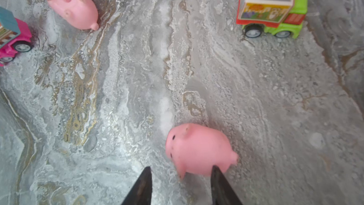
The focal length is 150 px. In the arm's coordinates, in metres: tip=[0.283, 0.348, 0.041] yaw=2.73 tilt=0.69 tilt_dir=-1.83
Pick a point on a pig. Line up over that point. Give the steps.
Pig: at (196, 148)
Going straight down, the gripper lands at: (180, 174)
Offset right in the image ≈ 0.011 m
Offset up in the image ≈ 0.016 m
Image right, in the arm's axes = (cos(yaw), sin(yaw)) = (cos(2.73), sin(2.73)) = (-0.916, 0.400)
Image up, in the arm's axes = (-sin(yaw), cos(yaw)) = (-0.400, -0.916)
Move = offset right × image right + offset up × image up = 0.011 × (-0.916, 0.400) + 0.016 × (-0.400, -0.916) = (-0.016, -0.010) m
New position = tip + move = (0.283, 0.348) + (-0.016, -0.010) = (0.267, 0.338) m
Distance to move = √((-0.016)² + (-0.010)²) = 0.019 m
Lined up before the move (within 0.02 m)? 0.019 < 0.02, so yes
